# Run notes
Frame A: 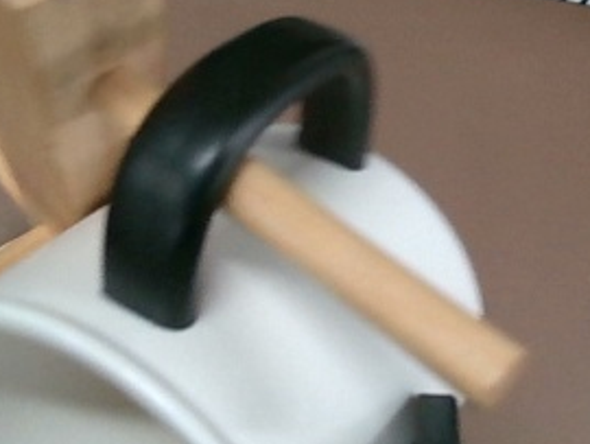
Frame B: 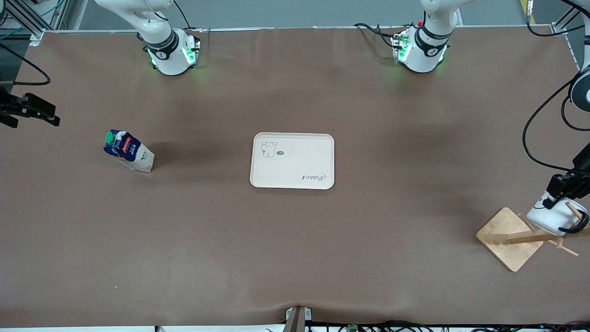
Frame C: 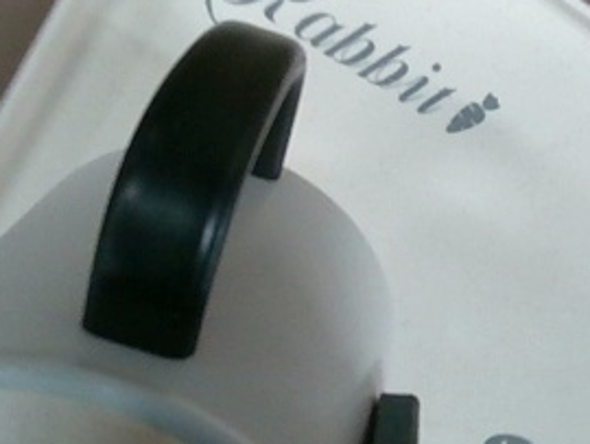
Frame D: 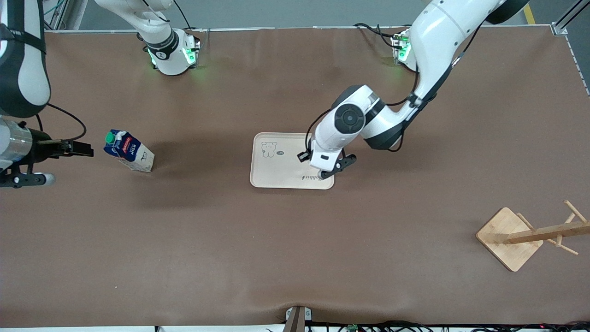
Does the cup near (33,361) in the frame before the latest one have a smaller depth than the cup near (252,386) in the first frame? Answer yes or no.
yes
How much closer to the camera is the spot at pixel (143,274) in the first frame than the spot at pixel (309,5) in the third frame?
8.9 centimetres
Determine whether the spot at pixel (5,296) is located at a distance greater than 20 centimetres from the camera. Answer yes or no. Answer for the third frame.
no
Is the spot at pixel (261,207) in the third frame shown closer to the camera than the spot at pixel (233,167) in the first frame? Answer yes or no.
no
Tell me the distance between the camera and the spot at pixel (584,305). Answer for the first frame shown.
approx. 47.9 centimetres
